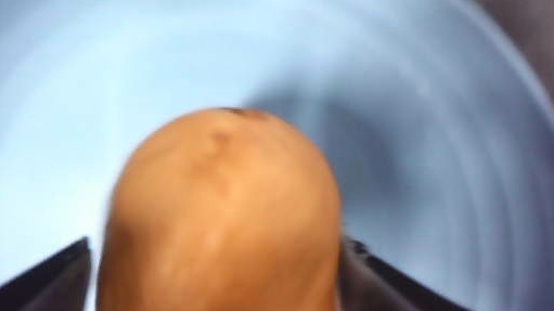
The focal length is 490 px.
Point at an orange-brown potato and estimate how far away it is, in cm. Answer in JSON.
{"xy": [218, 270], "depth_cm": 8.8}
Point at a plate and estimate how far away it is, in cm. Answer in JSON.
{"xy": [145, 13], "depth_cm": 15.1}
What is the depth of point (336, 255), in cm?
10.6
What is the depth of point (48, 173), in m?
0.164
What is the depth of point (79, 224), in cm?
16.3
